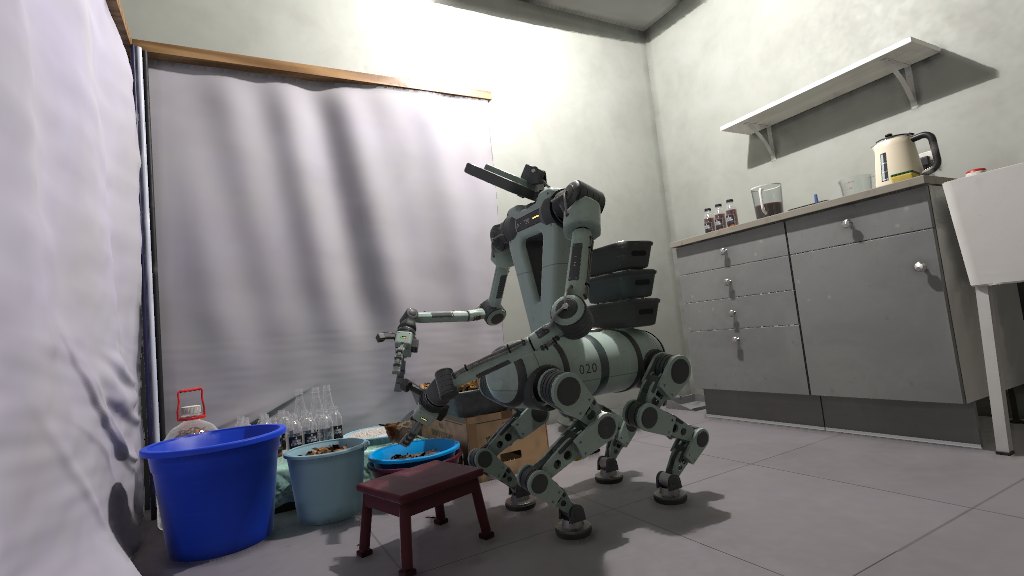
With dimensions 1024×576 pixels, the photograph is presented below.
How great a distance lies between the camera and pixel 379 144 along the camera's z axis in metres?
2.461

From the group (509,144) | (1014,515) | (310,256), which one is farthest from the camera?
(509,144)

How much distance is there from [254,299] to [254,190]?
465 mm

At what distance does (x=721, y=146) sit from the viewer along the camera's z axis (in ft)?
10.110

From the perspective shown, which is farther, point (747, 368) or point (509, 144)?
point (509, 144)

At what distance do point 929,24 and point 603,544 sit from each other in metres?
2.469

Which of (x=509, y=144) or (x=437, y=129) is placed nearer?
(x=437, y=129)

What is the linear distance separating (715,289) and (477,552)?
1.718 m

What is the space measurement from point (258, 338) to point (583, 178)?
2016 millimetres

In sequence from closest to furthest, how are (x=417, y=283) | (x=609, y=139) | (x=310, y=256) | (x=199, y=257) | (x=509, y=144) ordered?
(x=199, y=257), (x=310, y=256), (x=417, y=283), (x=509, y=144), (x=609, y=139)

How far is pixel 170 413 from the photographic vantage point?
196.8 centimetres

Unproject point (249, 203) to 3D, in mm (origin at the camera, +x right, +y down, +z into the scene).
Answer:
(-1110, -357, 2187)

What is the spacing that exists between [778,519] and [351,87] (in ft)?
7.801

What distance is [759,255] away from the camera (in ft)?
7.398

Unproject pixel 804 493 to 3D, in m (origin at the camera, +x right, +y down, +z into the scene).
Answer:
(0.814, 0.572, 1.440)

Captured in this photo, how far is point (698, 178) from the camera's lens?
3242 mm

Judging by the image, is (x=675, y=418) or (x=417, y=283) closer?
(x=675, y=418)

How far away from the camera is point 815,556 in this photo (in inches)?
42.54

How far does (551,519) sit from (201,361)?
1505mm

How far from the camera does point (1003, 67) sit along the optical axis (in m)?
1.962

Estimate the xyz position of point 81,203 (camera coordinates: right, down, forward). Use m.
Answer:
(-1.054, -0.207, 1.266)

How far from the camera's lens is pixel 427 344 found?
8.013 feet

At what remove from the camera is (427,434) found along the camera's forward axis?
224.4cm
